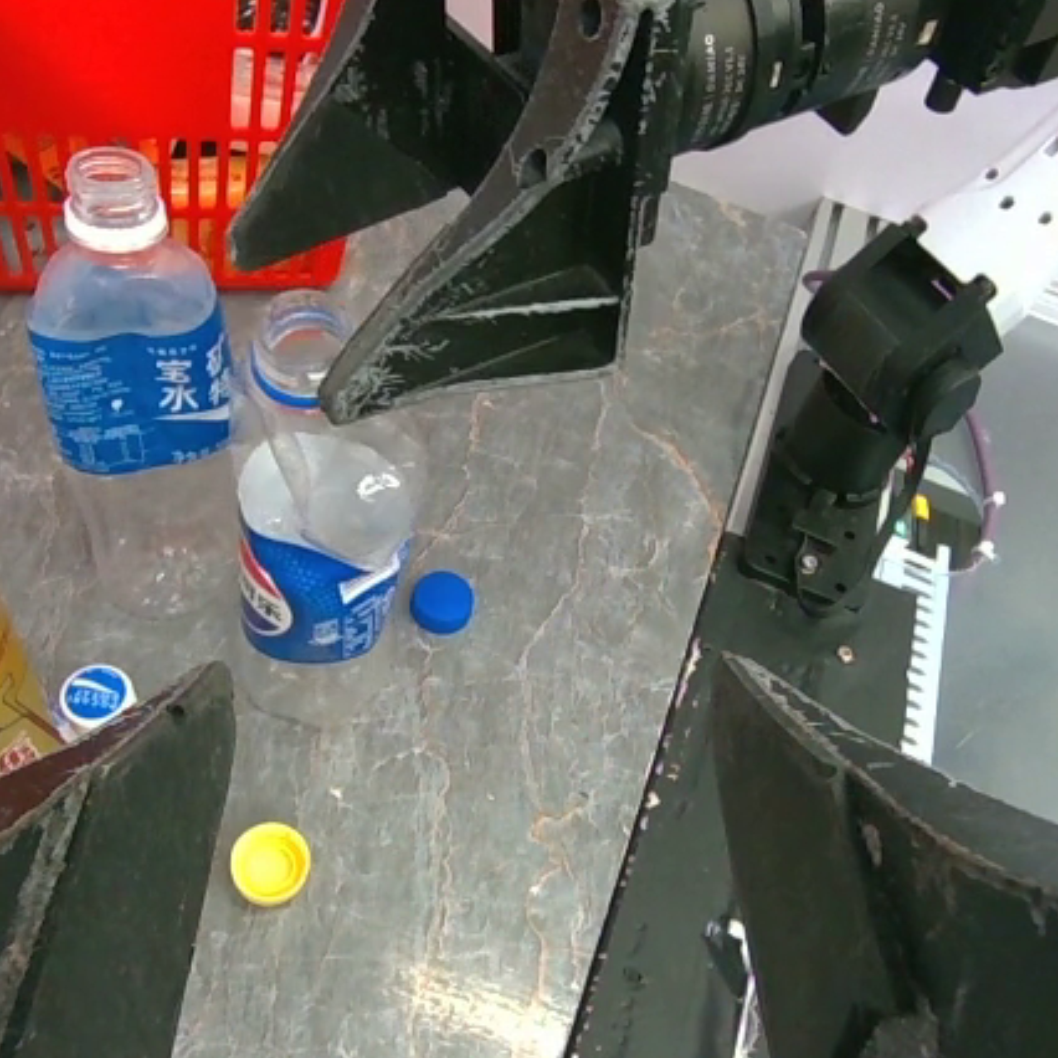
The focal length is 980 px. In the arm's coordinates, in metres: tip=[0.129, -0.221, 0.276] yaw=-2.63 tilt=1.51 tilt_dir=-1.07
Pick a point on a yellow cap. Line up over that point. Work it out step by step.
Yellow cap: at (266, 855)
Spot straight below the gripper: (371, 1045)
Offset right in the image: about -0.047 m
Offset up in the image: about 0.067 m
Image right, in the arm's axes = (cos(yaw), sin(yaw)) = (cos(-2.63), sin(-2.63)) = (-0.872, -0.490)
Image up, in the arm's axes = (-sin(yaw), cos(yaw)) = (0.490, -0.872)
Move = offset right * image right + offset up * image up = -0.047 * (-0.872, -0.490) + 0.067 * (0.490, -0.872) = (0.074, -0.035) m
Goal = tip + move = (0.129, -0.221) + (0.074, -0.035) = (0.203, -0.256) m
Distance to move = sqrt(0.074^2 + (-0.035)^2) = 0.082 m
Lined up already (within 0.02 m)? 0.082 >= 0.02, so no
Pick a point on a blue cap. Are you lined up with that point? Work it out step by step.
Blue cap: at (445, 597)
Spot straight below the gripper: (371, 1045)
Offset right in the image: about 0.021 m
Offset up in the image: about 0.197 m
Image right, in the arm's axes = (cos(yaw), sin(yaw)) = (cos(-2.63), sin(-2.63)) = (-0.872, -0.490)
Image up, in the arm's axes = (-sin(yaw), cos(yaw)) = (0.490, -0.872)
Move = offset right * image right + offset up * image up = 0.021 * (-0.872, -0.490) + 0.197 * (0.490, -0.872) = (0.078, -0.182) m
Goal = tip + move = (0.129, -0.221) + (0.078, -0.182) = (0.207, -0.403) m
Distance to move = sqrt(0.078^2 + (-0.182)^2) = 0.198 m
Lined up (within 0.02 m)? 0.198 >= 0.02, so no
